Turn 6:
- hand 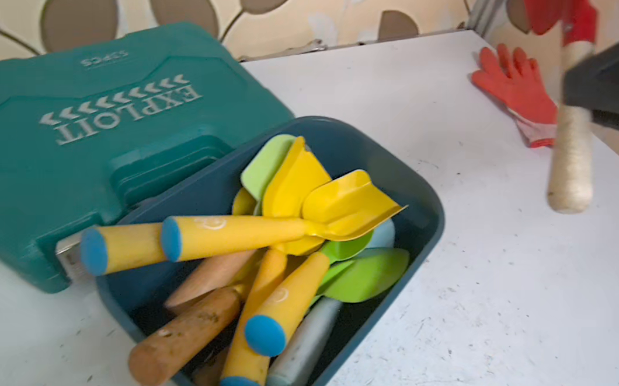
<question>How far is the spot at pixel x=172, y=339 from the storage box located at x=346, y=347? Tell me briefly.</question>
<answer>Best guess: 99 mm.</answer>
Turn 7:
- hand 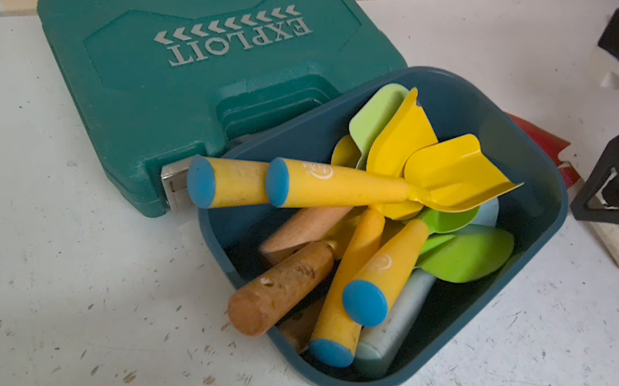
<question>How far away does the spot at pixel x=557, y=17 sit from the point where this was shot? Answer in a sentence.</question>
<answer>The depth is 546 mm.</answer>
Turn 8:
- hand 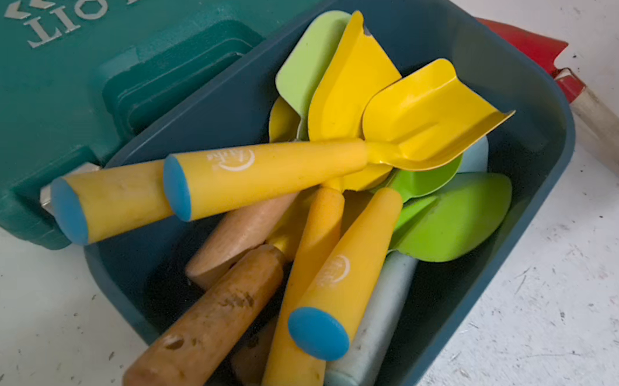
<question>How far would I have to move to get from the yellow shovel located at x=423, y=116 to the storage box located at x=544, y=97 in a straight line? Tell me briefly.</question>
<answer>Estimated: 71 mm.</answer>
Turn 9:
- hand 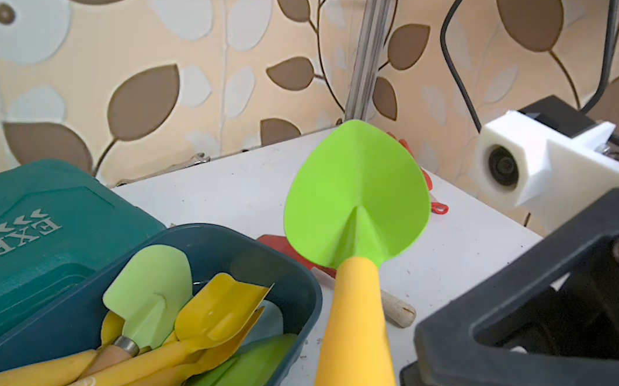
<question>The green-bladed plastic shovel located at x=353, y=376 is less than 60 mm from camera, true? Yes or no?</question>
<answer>no</answer>
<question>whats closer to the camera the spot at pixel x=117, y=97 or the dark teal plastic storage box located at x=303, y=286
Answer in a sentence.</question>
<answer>The dark teal plastic storage box located at x=303, y=286 is in front.</answer>
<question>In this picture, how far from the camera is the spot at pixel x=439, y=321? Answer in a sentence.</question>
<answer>It's 108 mm away.</answer>
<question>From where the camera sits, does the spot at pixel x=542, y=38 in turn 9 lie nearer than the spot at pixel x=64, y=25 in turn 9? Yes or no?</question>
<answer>no</answer>
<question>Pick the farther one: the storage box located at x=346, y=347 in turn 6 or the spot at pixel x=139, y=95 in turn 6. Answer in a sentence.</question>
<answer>The spot at pixel x=139, y=95 in turn 6 is farther.</answer>
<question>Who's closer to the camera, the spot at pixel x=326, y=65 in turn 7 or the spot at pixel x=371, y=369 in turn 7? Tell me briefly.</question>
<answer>Should be the spot at pixel x=371, y=369 in turn 7.</answer>
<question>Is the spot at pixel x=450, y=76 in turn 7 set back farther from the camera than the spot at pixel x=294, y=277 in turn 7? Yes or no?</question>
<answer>yes</answer>
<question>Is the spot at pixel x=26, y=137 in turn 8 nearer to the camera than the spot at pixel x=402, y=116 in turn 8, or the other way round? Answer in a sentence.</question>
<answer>The spot at pixel x=26, y=137 in turn 8 is the nearer one.</answer>
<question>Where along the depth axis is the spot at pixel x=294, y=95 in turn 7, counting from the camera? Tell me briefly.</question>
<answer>Close to 327 mm.</answer>
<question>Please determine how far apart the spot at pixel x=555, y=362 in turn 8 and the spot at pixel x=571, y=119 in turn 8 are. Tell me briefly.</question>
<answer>About 135 mm.</answer>
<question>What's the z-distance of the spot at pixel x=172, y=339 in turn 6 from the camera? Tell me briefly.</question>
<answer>Roughly 196 mm from the viewpoint.</answer>
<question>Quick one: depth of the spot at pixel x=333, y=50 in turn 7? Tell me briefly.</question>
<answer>Approximately 337 mm.</answer>
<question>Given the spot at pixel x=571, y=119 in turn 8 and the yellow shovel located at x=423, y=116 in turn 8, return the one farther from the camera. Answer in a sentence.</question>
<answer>I think the yellow shovel located at x=423, y=116 in turn 8.</answer>
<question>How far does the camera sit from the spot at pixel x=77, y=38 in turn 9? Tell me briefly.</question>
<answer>474 mm from the camera.</answer>
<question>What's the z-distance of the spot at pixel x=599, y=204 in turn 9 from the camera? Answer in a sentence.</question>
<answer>The camera is 114 mm from the spot at pixel x=599, y=204 in turn 9.</answer>
